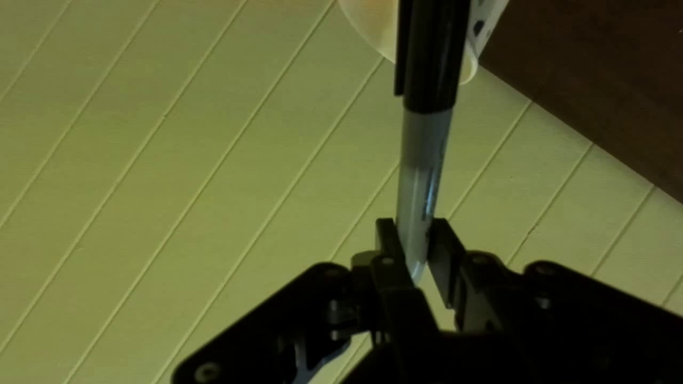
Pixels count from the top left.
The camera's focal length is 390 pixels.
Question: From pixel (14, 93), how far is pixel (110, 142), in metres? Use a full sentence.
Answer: Taking depth into account, pixel (14, 93) and pixel (110, 142) are 0.123m apart.

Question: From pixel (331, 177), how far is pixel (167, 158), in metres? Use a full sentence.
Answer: Taking depth into account, pixel (331, 177) and pixel (167, 158) are 0.185m apart.

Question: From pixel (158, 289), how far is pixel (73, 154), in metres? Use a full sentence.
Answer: Taking depth into account, pixel (158, 289) and pixel (73, 154) are 0.180m apart.

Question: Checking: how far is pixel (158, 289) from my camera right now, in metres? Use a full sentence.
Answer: The estimated depth of pixel (158, 289) from the camera is 0.440m.

